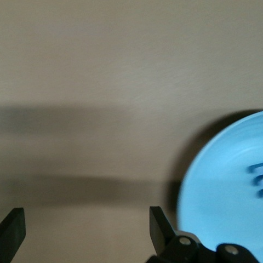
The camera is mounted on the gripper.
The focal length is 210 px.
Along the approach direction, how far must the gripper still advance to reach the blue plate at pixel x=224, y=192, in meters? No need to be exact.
0.06 meters more.
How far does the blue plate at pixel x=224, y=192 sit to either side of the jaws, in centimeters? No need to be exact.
14 centimeters to the right or so.
